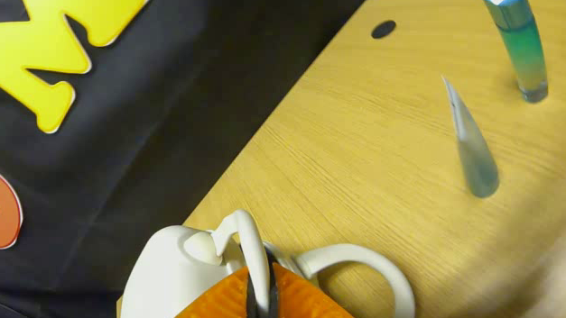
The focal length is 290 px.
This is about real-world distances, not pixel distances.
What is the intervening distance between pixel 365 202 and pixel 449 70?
0.218 metres

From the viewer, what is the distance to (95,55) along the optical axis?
0.360 m

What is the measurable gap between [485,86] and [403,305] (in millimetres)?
271

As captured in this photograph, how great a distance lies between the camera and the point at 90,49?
0.352 metres

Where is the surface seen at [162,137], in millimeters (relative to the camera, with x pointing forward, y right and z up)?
(467, -209, 42)

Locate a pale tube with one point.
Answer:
[471, 140]

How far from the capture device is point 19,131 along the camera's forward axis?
0.353 m

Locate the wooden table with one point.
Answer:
(392, 197)

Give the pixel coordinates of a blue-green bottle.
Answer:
(517,40)

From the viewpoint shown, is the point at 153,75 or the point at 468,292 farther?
the point at 153,75

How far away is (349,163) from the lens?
1.167ft

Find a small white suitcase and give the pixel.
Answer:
[164,275]

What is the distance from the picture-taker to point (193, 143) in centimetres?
49.6

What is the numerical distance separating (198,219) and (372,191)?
355mm

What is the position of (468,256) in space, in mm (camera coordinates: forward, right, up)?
(196, 160, -96)

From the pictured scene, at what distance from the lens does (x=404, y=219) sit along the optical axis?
0.861 ft

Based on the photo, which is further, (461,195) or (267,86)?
(267,86)

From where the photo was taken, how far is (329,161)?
0.381m

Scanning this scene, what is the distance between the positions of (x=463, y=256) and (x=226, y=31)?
18.97 inches

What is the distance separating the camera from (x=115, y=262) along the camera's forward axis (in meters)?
0.530

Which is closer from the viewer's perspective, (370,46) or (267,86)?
(370,46)
